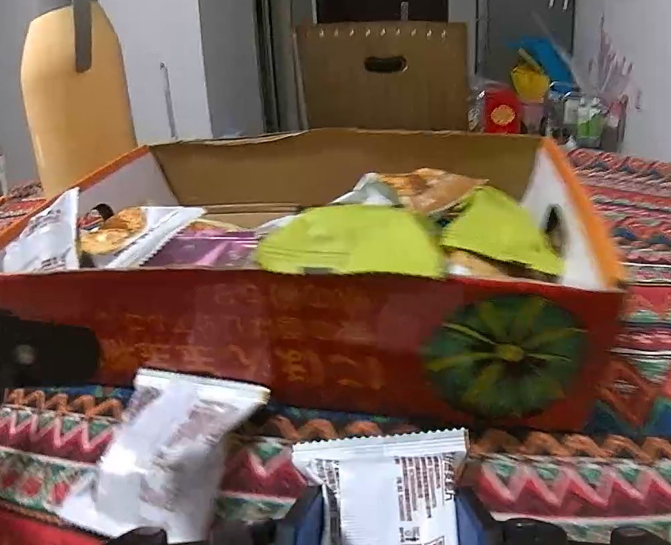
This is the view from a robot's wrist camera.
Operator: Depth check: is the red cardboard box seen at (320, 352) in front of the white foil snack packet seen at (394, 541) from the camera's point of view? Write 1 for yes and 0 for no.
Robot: 0
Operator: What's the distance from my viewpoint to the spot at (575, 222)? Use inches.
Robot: 8.7
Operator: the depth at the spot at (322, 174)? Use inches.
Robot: 15.5
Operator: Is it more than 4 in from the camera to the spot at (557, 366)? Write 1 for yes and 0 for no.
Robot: 1
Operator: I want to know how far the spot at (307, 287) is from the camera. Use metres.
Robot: 0.172
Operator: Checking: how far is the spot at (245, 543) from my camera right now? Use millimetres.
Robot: 81
